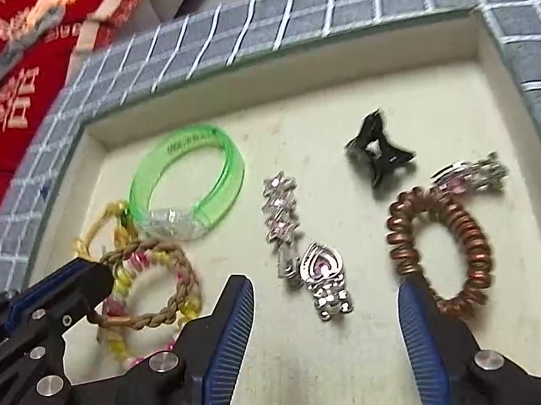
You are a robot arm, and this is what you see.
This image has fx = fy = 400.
Judging by the image, how wide do you think the heart clip is, in metres?
Answer: 0.019
